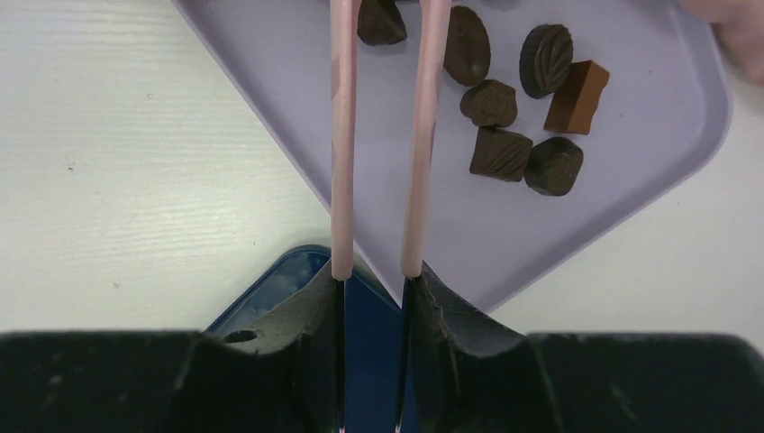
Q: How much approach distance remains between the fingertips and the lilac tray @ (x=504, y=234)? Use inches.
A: That'd be 2.2 in.
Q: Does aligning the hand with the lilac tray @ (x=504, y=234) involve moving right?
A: yes
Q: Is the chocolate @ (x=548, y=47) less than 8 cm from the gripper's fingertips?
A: no
